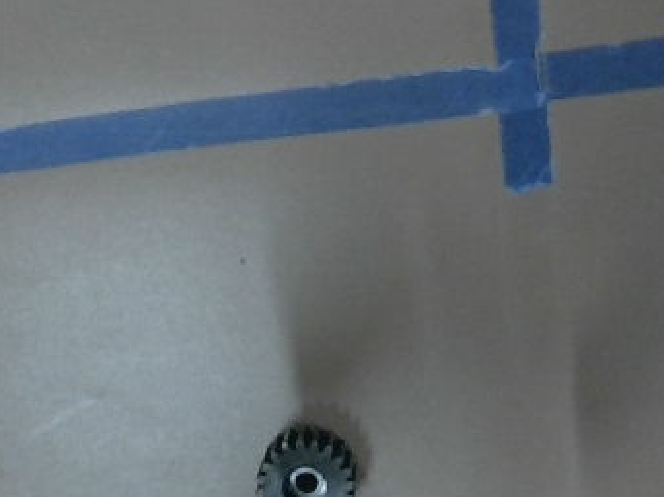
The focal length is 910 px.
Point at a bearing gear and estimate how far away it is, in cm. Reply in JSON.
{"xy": [308, 470], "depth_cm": 19.7}
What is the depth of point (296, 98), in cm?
19.4
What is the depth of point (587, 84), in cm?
18.7
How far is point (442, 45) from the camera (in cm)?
18.9
